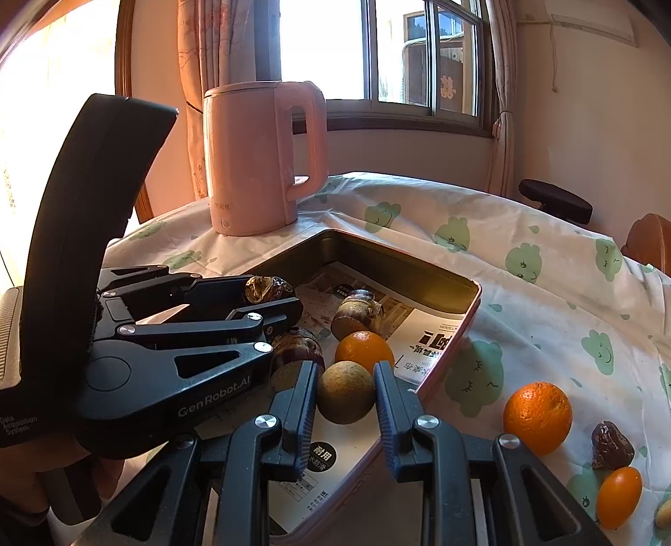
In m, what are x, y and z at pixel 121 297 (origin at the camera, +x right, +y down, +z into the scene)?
(-0.108, 0.009, 0.106)

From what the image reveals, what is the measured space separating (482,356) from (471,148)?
1.984 meters

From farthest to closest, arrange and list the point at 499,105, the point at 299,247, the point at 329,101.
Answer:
the point at 499,105 → the point at 329,101 → the point at 299,247

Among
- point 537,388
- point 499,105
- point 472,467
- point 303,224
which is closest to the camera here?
point 472,467

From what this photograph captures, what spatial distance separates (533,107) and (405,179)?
7.580 ft

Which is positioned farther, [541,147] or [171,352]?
[541,147]

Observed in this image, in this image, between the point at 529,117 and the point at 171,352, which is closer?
the point at 171,352

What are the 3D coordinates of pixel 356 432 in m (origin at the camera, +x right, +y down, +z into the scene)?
(0.012, 0.088, 0.135)

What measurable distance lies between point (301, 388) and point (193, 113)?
99.6 centimetres

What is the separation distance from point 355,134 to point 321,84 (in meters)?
0.305

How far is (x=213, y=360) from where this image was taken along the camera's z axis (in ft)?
0.292

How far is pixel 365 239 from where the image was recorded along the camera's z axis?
23.7 cm

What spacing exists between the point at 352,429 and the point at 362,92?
1495mm

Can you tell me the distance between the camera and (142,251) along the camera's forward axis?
1.097ft

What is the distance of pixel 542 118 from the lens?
151.1cm

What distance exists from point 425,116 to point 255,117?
151.0 cm

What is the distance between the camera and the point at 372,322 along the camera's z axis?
0.177m

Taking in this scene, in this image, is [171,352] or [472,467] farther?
[171,352]

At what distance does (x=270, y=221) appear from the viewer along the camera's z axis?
375 mm

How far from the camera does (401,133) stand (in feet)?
4.359

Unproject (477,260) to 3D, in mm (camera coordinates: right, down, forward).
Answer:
(154, -17, 271)

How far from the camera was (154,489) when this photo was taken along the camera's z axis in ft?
0.139

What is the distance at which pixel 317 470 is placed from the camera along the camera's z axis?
11.6cm
